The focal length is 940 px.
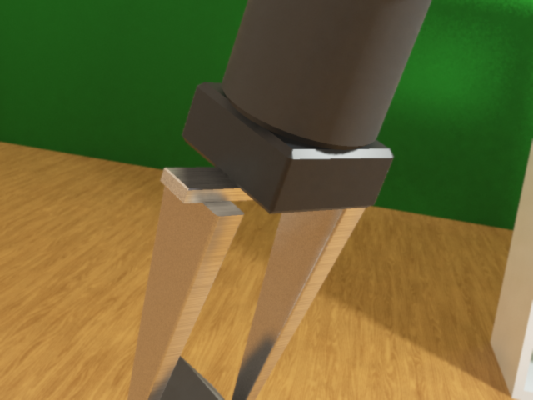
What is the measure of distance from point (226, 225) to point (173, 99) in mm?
2893

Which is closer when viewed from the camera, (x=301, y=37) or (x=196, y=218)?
(x=301, y=37)

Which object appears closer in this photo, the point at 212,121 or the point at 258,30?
the point at 258,30

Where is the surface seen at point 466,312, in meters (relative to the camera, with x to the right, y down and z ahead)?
(0.438, 0.247, 2.058)

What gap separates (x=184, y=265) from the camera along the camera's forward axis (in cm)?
34.3

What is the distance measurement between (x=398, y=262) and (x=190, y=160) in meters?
1.04

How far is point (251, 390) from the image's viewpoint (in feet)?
1.36

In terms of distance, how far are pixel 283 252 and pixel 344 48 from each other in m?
0.12

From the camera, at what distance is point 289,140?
32.3 cm

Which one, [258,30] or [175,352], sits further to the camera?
[175,352]

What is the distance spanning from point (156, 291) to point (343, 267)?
1.95 meters

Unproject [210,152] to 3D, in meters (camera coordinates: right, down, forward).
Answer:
(-0.021, -0.017, 0.346)

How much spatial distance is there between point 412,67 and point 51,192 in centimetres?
124.4

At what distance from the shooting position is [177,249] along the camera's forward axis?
1.133 ft

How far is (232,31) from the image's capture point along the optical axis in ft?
10.26

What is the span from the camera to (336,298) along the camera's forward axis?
201.0cm

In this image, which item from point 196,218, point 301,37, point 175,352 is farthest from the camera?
point 175,352

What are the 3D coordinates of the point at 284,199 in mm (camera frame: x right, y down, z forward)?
(6, 0, 323)

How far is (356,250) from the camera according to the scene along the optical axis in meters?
2.49

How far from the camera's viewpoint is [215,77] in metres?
3.16

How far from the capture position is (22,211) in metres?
2.34

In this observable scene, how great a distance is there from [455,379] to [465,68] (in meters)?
1.64

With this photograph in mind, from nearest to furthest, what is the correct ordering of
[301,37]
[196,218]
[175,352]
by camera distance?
[301,37] < [196,218] < [175,352]
